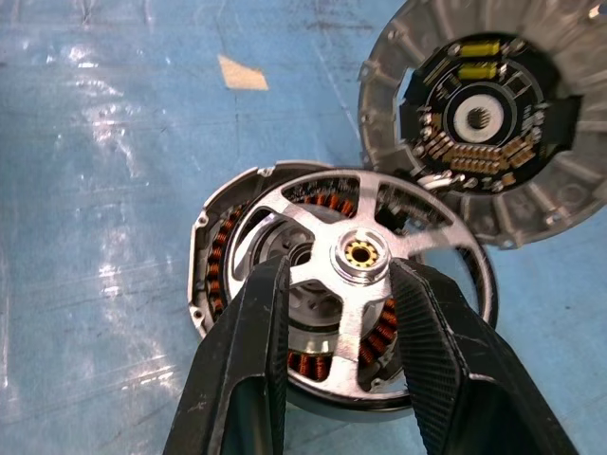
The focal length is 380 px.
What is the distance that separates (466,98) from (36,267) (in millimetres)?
166

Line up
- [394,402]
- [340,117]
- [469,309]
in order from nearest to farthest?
1. [469,309]
2. [394,402]
3. [340,117]

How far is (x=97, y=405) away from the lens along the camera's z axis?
0.12 metres

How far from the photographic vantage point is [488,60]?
0.392ft

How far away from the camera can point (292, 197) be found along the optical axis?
0.12m

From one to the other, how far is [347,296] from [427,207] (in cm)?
5.1

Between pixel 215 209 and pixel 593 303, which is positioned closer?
pixel 215 209

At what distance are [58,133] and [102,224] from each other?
2.08 inches

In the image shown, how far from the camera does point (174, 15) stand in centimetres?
23.0

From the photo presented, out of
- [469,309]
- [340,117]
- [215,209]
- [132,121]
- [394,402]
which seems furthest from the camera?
[340,117]

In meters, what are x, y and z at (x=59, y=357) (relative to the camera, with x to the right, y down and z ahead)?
(-0.081, 0.043, 0.126)

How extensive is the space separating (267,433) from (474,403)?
0.03 metres

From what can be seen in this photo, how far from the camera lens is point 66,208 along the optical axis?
0.15 meters

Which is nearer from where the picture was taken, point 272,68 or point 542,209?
point 542,209

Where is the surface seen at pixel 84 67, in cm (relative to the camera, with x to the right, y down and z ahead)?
(-11.1, -8.3, 19.2)

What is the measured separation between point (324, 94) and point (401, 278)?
16.8 cm

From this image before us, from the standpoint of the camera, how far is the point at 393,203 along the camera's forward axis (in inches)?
5.10

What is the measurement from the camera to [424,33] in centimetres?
12.7

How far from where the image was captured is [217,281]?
115 millimetres

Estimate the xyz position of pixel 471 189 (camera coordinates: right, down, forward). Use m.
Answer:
(0.063, -0.015, 0.138)

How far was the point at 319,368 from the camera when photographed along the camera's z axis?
11.0 cm

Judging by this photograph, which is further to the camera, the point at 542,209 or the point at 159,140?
the point at 159,140

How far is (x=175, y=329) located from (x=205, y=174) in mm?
72
